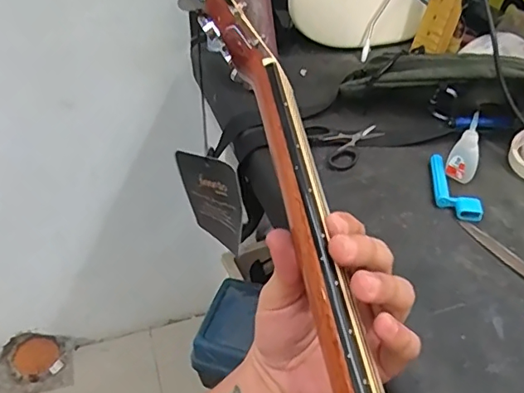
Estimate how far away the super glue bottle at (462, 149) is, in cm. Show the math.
Edges: (479, 111), (453, 179)
True size ~ 8.5 cm
Size in the image = sqrt((479 - 453)**2 + (179 - 111)**2) = 73 px
Focal length ~ 520 px
Distance from the camera = focal length * true size / size in the image = 520 * 8.5 / 73 = 60.5 cm
